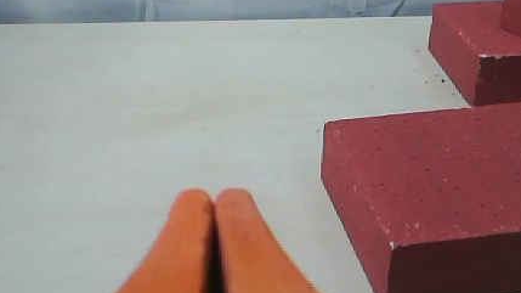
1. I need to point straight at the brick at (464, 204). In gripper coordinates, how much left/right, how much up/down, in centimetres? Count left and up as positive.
[-13.9, -11.0]
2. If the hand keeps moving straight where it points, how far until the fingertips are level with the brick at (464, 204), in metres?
0.184
